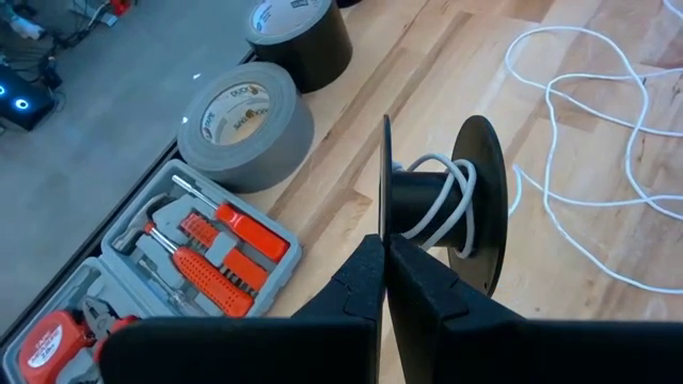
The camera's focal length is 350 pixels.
**Which statement about distance from the camera is false: the grey tape roll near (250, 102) is nearer or the black disc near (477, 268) is nearer?**
the grey tape roll is nearer

**If the image is split into two equal columns numbered 0 and 1 from the left, which holds the black disc, column 1 or column 0?**
column 1

**Which direction word would mislead someone about where the grey tape roll is relative to the black disc, right or left?**
right

**A gripper starting at the camera moves straight at a fixed speed. Which of the grey tape roll or the black disc takes less time to reach?**
the black disc

